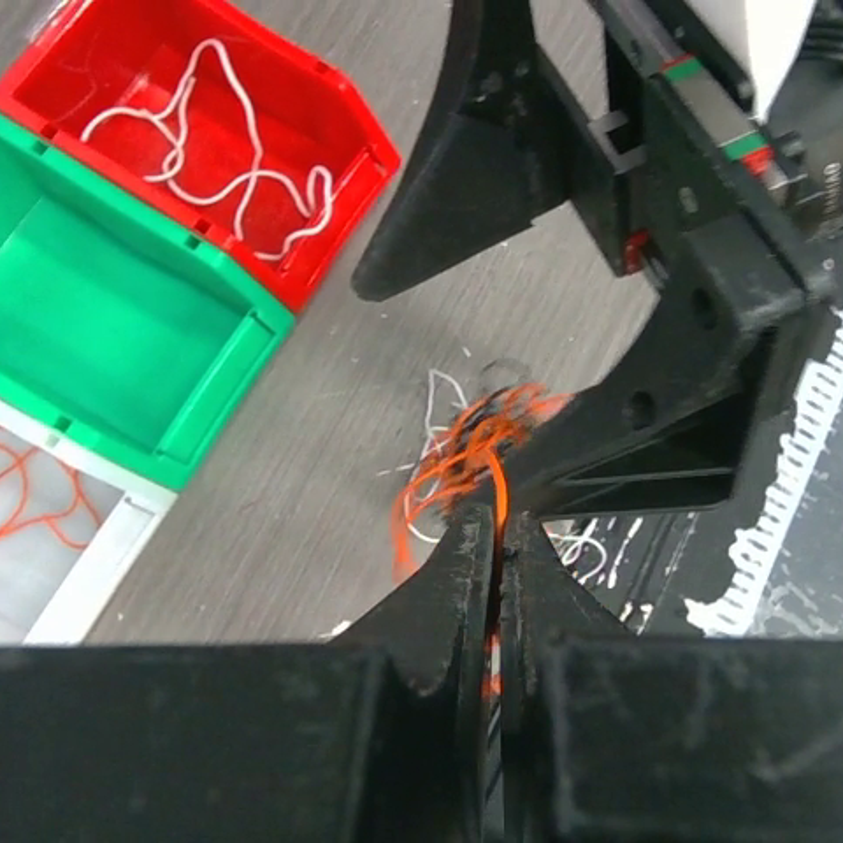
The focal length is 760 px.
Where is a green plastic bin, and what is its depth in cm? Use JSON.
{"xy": [25, 273], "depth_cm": 44.5}
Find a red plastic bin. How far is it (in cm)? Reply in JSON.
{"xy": [108, 53], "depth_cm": 43.1}
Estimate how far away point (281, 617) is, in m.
0.458
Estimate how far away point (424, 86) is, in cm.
51.1
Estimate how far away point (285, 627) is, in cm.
45.6
